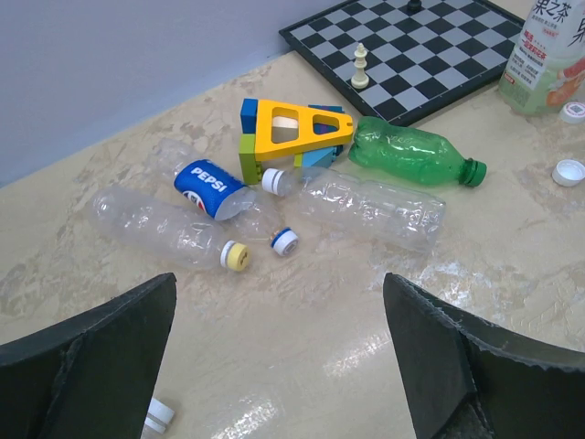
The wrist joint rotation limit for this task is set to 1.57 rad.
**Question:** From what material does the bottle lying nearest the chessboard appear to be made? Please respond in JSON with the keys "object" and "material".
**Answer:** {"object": "bottle nearest the chessboard", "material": "plastic"}

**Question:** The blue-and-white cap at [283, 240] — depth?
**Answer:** 40.3 cm from the camera.

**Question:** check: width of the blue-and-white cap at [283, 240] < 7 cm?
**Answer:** Yes

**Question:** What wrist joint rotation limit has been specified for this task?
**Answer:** The specified wrist joint rotation limit is 1.57 rad.

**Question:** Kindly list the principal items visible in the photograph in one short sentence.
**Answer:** The photograph shows several plastic bottles, a chessboard with pieces, colourful toy-like blocks, loose white caps and a printed container.

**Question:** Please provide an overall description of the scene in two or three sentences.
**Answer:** Several empty bottles lie on a pale, glossy surface beside a small cluster of brightly coloured pieces. A checkered game board with a few playing pieces and a printed container stand towards the upper right. Two dark gripper fingers extend into the view from the lower edge.

